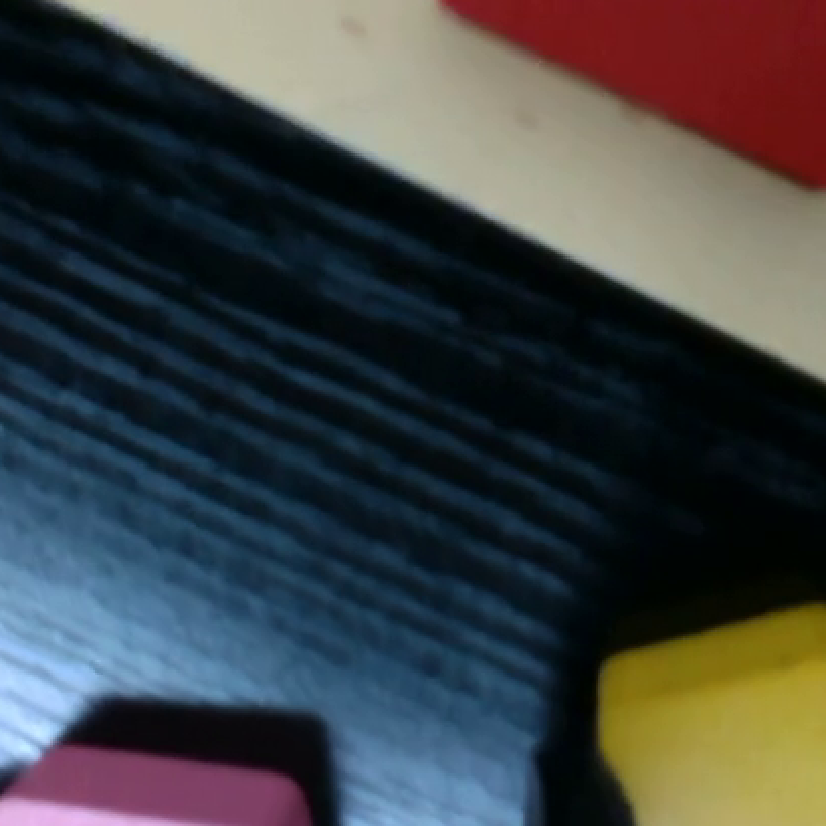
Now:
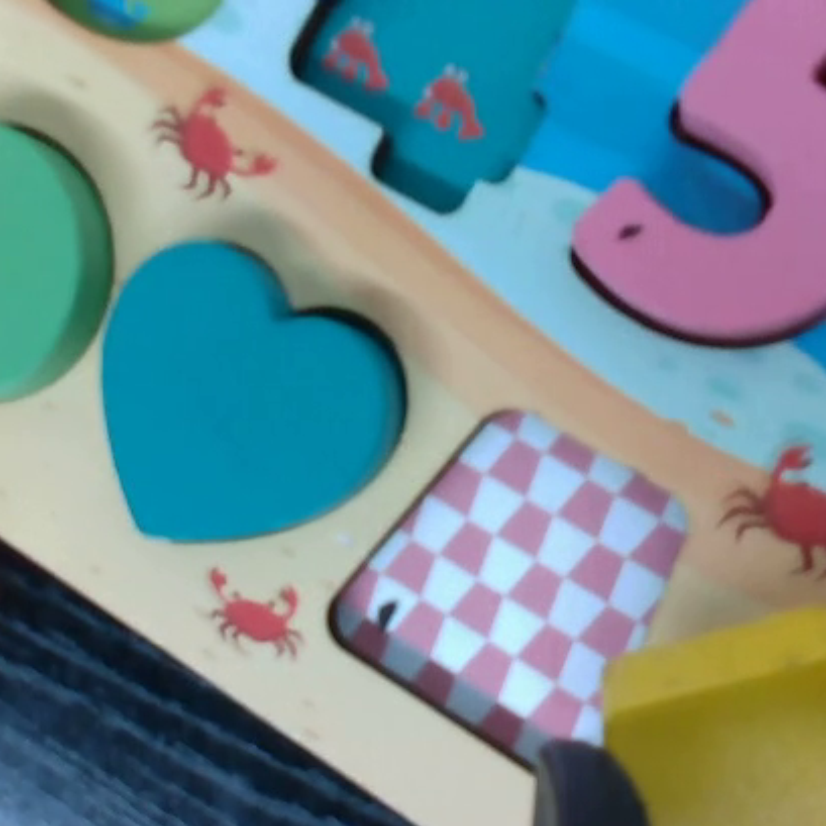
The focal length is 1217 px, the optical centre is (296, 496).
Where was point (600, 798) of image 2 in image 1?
on the gripper
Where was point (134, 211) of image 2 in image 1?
out of view
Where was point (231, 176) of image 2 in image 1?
out of view
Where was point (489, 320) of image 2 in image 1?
out of view
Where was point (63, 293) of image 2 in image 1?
out of view
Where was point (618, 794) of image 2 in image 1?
on the gripper
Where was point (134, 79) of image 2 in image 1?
out of view
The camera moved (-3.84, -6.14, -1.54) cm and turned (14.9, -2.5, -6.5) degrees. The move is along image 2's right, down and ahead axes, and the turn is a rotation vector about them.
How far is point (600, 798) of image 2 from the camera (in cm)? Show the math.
Same point in image 1: it moves with the camera, so can't triangulate
Depth ~ 9.9 cm
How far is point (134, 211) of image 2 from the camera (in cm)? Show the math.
Same point in image 1: out of view, so can't triangulate
Depth ~ 10.4 cm
